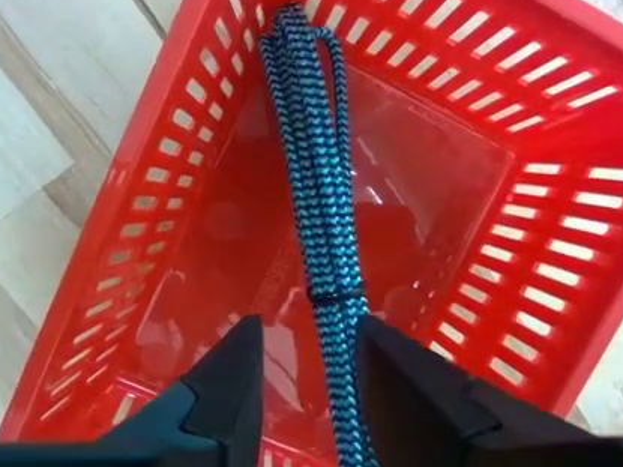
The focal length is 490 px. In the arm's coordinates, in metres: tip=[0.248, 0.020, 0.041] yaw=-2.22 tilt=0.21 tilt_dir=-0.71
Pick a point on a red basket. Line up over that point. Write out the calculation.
Red basket: at (541, 131)
Where the gripper would land: (314, 324)
Gap right in the picture ≈ 0.071 m
Gap up in the picture ≈ 0.052 m
Picture right, in the arm's axes = (cos(yaw), sin(yaw)) = (cos(-2.22), sin(-2.22)) = (-0.605, -0.797)
Picture up, in the arm's axes = (-sin(yaw), cos(yaw)) = (0.797, -0.605)
Move = gap right · picture right + gap up · picture up = 0.071 · (-0.605, -0.797) + 0.052 · (0.797, -0.605) = (-0.002, -0.088) m
Target = tip + move = (0.248, 0.020) + (-0.002, -0.088) = (0.246, -0.068) m
Distance to move = √((-0.002)² + (-0.088)²) = 0.088 m
Lined up already (within 0.02 m)? 0.088 ≥ 0.02, so no
